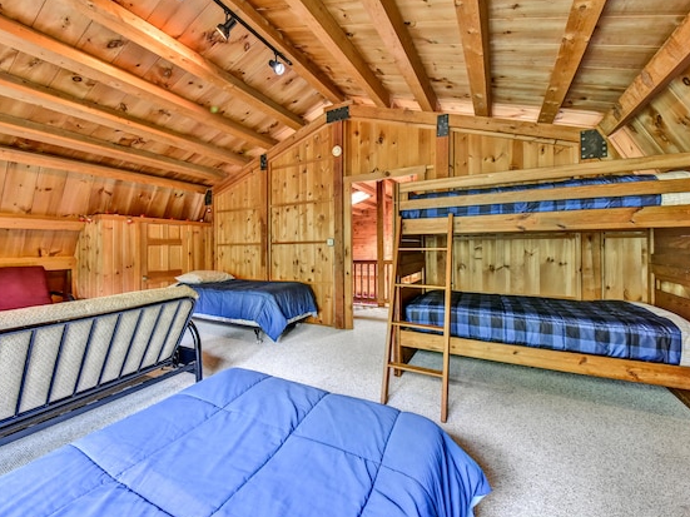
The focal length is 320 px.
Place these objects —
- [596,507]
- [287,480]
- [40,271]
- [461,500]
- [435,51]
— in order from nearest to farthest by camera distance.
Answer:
[287,480], [461,500], [596,507], [435,51], [40,271]

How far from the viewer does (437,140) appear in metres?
4.02

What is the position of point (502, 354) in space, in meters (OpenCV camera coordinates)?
(1.14, 0.71, 2.45)

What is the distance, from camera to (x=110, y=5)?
2201mm

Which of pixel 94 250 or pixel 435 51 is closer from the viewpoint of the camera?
pixel 435 51

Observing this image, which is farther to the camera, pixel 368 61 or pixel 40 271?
pixel 40 271

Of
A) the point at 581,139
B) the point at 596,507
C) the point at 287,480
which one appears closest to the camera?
the point at 287,480

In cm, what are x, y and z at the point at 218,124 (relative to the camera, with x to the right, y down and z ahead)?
(-163, -171, 405)

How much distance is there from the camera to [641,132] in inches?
116

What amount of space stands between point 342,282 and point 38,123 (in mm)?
3973

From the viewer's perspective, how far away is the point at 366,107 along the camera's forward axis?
4438 millimetres

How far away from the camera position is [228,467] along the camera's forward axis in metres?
0.92

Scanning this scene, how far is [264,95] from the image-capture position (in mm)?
3982

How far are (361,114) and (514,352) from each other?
348 cm

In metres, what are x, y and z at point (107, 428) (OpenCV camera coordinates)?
(-0.83, 0.60, 1.07)

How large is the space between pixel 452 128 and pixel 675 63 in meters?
2.07

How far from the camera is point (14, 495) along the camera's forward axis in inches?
30.0

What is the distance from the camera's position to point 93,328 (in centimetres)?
168

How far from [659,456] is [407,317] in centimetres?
160

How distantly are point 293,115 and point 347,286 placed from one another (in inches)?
100

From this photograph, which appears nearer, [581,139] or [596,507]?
[596,507]

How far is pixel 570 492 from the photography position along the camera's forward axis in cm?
158

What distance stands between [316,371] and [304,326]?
1798 mm
